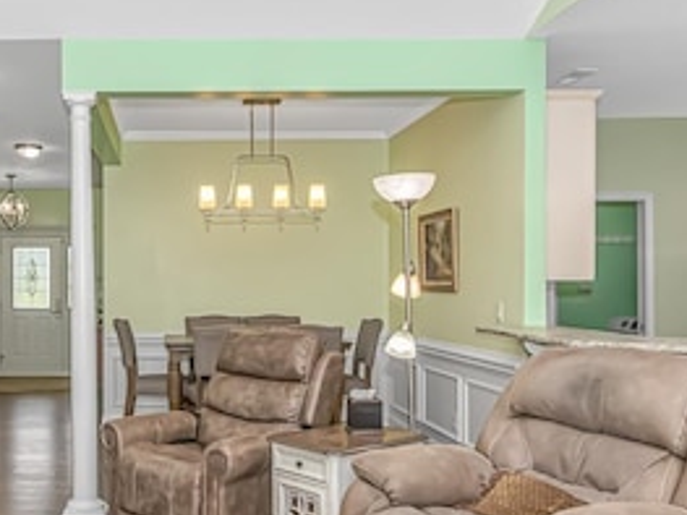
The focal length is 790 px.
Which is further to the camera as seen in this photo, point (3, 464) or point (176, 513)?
point (3, 464)

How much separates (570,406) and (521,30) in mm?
2267

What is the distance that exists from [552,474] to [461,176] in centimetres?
286

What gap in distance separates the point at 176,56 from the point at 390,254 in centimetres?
337

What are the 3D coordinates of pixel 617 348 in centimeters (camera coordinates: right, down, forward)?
(96, 34, 320)

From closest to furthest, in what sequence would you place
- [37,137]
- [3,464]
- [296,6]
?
[296,6], [3,464], [37,137]

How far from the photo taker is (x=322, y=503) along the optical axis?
126 inches

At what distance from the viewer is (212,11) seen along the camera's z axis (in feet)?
13.5

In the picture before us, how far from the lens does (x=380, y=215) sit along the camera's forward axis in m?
7.24

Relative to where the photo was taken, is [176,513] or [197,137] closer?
[176,513]

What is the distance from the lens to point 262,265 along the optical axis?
7030 mm

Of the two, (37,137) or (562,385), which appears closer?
(562,385)

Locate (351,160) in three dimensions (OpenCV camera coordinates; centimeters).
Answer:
(1, -85, 724)

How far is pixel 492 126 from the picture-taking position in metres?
5.07

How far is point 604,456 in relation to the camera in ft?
9.68

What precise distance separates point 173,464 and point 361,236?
3960 millimetres

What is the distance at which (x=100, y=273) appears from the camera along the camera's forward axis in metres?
6.96

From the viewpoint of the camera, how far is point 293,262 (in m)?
7.08

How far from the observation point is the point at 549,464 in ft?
10.1

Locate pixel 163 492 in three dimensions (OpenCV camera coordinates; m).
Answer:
(-0.83, 1.08, 3.51)

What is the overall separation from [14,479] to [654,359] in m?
3.84

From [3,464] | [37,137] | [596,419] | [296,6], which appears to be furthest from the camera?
[37,137]

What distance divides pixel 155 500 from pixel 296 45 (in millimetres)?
2517
